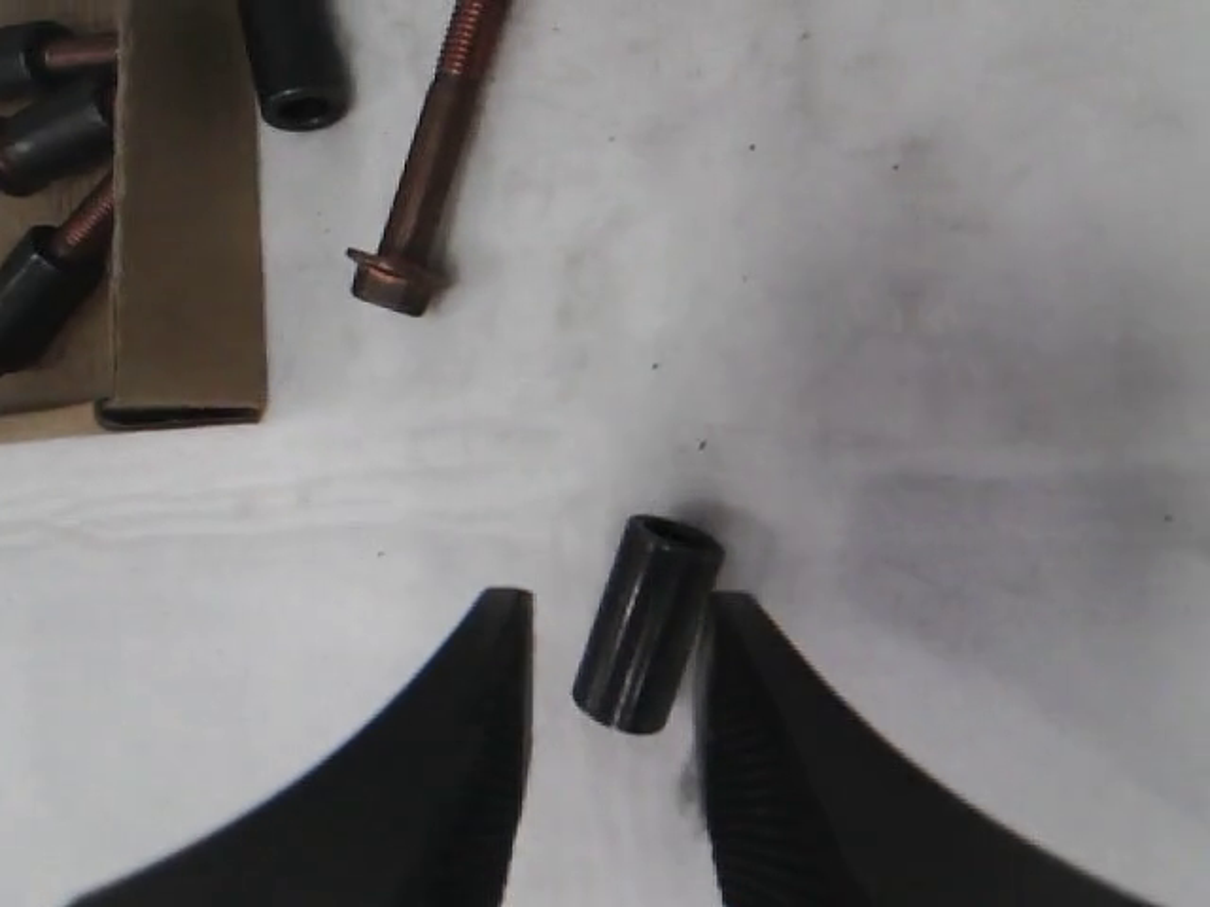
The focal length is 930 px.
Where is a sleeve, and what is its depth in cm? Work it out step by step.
Position in the image: (647, 620)
Endpoints: (613, 727), (681, 524)
Apparent span = √((681 − 613)² + (727 − 524)²) = 214 px
Actual span ≈ 3.6 cm
Depth = focal length × actual span ÷ apparent span = 930 × 3.6 ÷ 214 = 15.6 cm
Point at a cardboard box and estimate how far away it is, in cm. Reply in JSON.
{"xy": [182, 229], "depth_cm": 19.2}
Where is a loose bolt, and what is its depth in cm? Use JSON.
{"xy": [432, 172], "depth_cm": 17.9}
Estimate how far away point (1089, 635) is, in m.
0.139
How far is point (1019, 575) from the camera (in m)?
0.143
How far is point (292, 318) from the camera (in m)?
0.208
